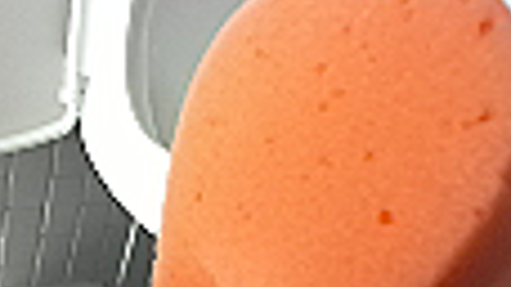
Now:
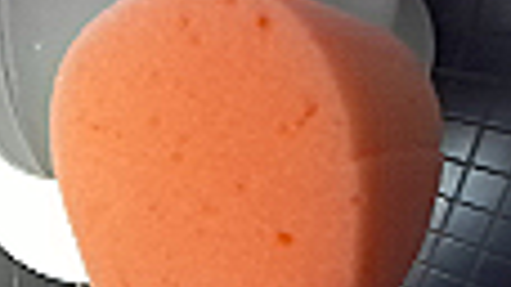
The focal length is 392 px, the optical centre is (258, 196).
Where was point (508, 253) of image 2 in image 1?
out of view
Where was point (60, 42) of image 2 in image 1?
[199, 34]
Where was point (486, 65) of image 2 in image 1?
out of view
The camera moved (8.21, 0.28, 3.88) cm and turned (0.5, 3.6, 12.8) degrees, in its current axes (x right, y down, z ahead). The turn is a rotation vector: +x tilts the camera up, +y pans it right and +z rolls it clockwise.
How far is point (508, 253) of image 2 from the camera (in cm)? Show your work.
In image 1: out of view, so can't triangulate
Depth: about 48.5 cm
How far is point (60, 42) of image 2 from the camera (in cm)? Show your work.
In image 1: (199, 34)
Lens distortion: small
With the camera's turn undone = (199, 34) rotated by (-0.5, -3.6, -12.8) degrees = (139, 56)
Shift in x = 139 - 60 = 79 px
Pixels from centre = 139 - 258 = -119 px
Depth = (focal length * move right - pixels from centre * move ahead) / shift = (392 * 8.21 - (-119) * 3.88) / 79 = (3218.32 - (-461.72)) / 79 = 3680.04 / 79 = 46.6 cm
